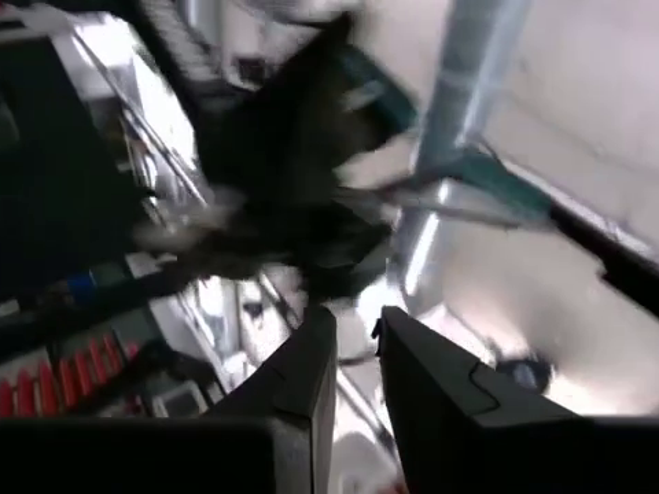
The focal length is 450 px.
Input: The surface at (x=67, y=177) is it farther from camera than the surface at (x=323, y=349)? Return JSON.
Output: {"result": true}
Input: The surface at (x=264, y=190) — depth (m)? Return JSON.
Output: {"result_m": 0.23}
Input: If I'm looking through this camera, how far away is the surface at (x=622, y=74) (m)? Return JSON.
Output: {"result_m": 1.65}
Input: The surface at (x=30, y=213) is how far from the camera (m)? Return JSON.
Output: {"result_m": 2.74}
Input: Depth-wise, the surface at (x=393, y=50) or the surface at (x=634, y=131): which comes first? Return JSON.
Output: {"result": "surface at (x=634, y=131)"}
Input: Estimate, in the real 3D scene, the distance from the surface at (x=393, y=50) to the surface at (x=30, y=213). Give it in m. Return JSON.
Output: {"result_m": 2.45}
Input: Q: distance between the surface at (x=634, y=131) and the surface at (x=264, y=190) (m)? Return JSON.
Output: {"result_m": 1.94}
